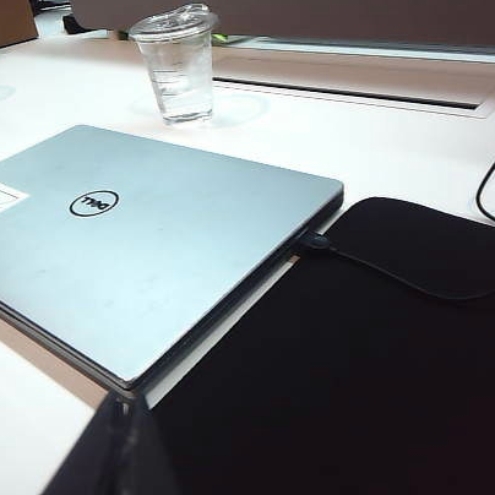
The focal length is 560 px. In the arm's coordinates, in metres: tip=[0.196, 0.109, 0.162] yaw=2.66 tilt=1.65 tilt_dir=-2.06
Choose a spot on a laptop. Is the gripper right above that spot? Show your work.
Laptop: pixel (112, 243)
Spot straight below the gripper: below the image
Gap right in the image ≈ -0.062 m
Gap up in the image ≈ 0.262 m
Image right, in the arm's axes = (cos(yaw), sin(yaw)) = (cos(2.66), sin(2.66)) = (-0.886, 0.463)
Image up, in the arm's axes = (-sin(yaw), cos(yaw)) = (-0.463, -0.886)
Move = gap right × image right + gap up × image up = -0.062 × (-0.886, 0.463) + 0.262 × (-0.463, -0.886) = (-0.066, -0.261) m
Target = tip + move = (0.196, 0.109) + (-0.066, -0.261) = (0.130, -0.152) m
Distance to move = √((-0.066)² + (-0.261)²) = 0.269 m
Lined up (within 0.02 m)? 0.269 ≥ 0.02, so no
